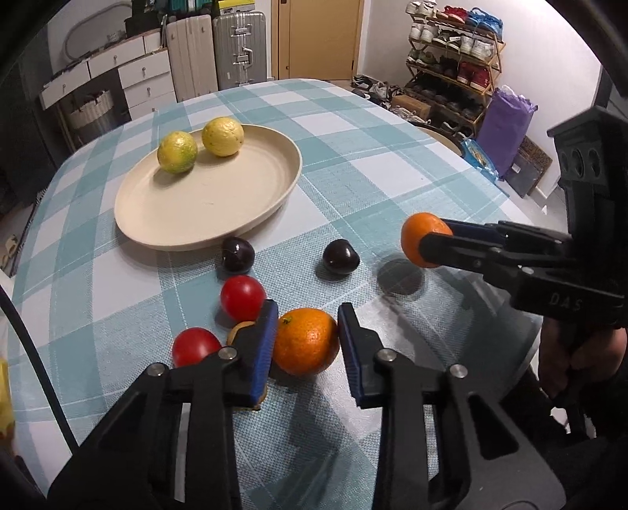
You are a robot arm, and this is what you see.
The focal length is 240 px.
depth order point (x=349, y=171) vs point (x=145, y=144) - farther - Point (x=145, y=144).
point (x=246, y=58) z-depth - 122 centimetres.
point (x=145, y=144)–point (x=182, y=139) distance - 18 centimetres.
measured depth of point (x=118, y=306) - 15 centimetres.
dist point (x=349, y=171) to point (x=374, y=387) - 23 centimetres.
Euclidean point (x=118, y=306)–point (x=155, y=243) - 7 centimetres.
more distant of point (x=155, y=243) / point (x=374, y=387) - Point (x=155, y=243).
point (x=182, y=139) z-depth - 21 centimetres.
